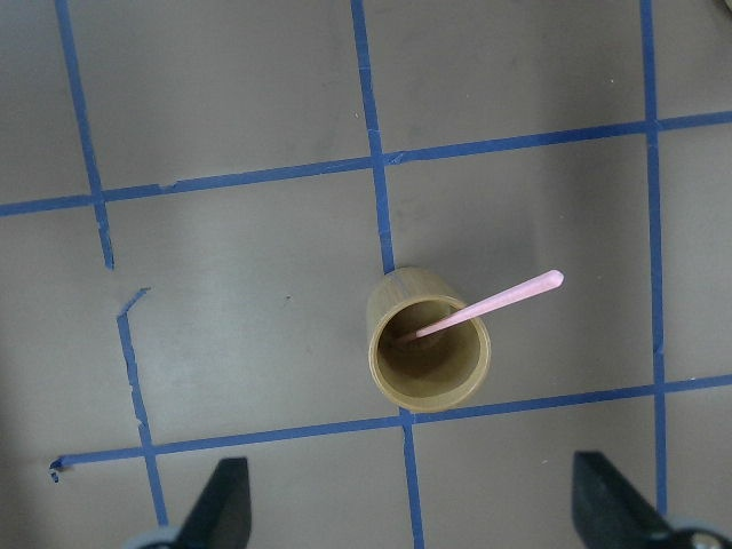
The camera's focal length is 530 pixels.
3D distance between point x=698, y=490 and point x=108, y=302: 58.7 cm
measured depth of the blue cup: not in view
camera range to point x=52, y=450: 49.8 cm
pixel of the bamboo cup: x=428, y=355
